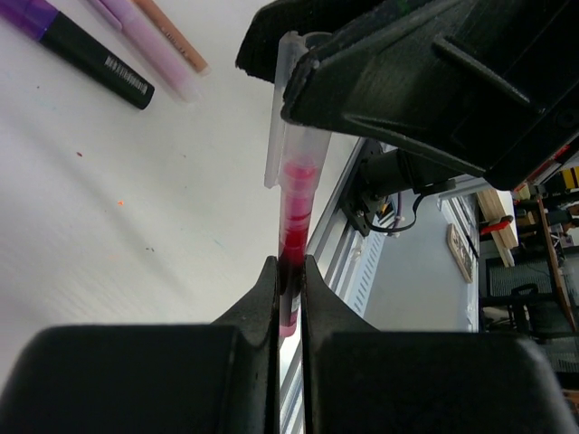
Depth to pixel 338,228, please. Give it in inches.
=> It's 18.2 in away.
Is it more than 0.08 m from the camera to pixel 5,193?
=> yep
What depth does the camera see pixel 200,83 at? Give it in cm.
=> Estimated at 32.9 cm.
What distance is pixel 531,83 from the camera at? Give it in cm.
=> It's roughly 9.9 cm from the lens.
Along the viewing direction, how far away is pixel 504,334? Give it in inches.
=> I'd estimate 1.4 in.
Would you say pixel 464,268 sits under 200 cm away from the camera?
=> yep
